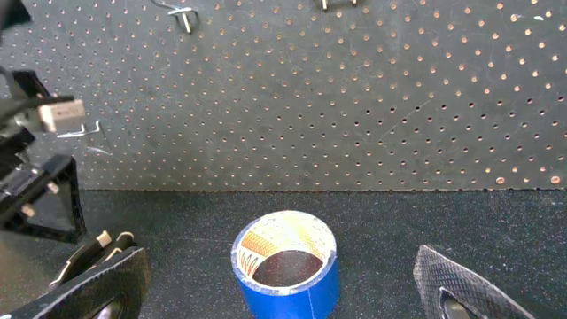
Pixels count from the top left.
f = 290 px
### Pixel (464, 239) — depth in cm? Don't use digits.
twenty-eight centimetres

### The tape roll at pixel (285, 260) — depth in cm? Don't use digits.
twenty-nine centimetres

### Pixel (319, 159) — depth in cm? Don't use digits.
thirty-six centimetres

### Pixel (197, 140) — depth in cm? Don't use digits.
thirty-nine centimetres

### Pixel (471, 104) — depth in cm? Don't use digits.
twenty-nine centimetres

